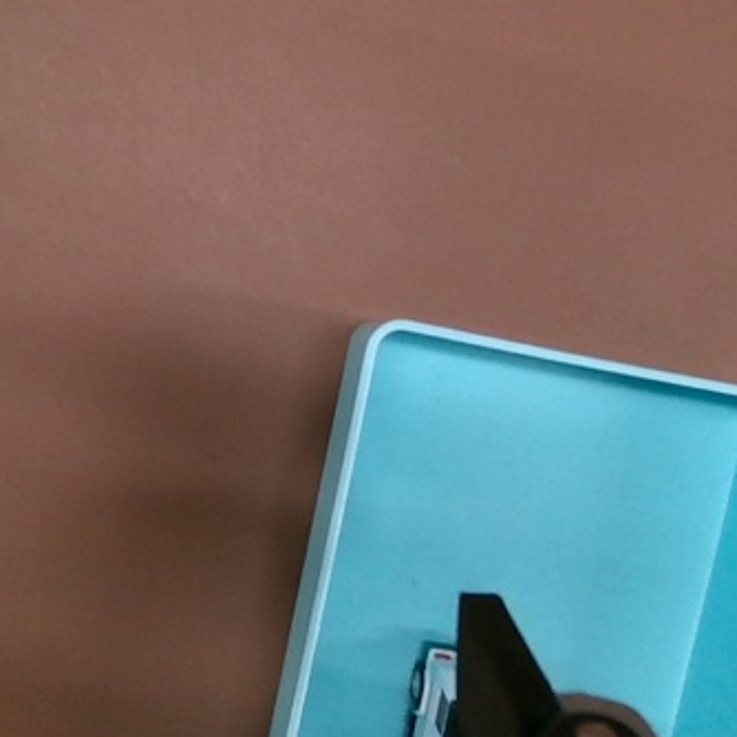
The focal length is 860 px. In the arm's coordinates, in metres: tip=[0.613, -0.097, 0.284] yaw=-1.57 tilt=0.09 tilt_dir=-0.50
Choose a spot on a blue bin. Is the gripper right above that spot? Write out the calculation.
Blue bin: pixel (316, 618)
Going straight down, the gripper lands at: (222, 397)
Error right in the image ≈ 0.038 m
Error up in the image ≈ -0.081 m
Image right, in the arm's axes = (cos(yaw), sin(yaw)) = (cos(-1.57), sin(-1.57)) = (0.001, -1.000)
Image up, in the arm's axes = (-sin(yaw), cos(yaw)) = (1.000, 0.001)
Move = error right × image right + error up × image up = 0.038 × (0.001, -1.000) + (-0.081) × (1.000, 0.001) = (-0.081, -0.038) m
New position = tip + move = (0.613, -0.097) + (-0.081, -0.038) = (0.532, -0.135) m
Distance to move = √((-0.081)² + (-0.038)²) = 0.089 m
Lined up (within 0.02 m)? 0.089 ≥ 0.02, so no
